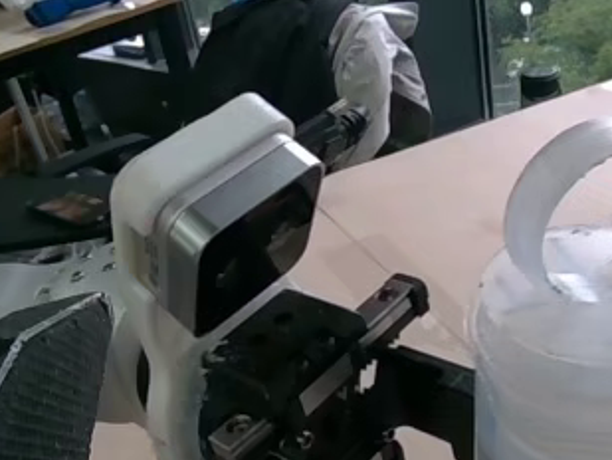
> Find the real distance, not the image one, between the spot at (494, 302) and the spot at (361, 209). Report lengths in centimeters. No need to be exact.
52
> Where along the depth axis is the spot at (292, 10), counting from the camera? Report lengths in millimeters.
1086
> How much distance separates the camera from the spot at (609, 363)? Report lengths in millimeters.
137
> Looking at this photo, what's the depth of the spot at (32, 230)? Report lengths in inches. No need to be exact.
39
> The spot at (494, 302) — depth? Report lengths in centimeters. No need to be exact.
16
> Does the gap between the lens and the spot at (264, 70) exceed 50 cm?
yep
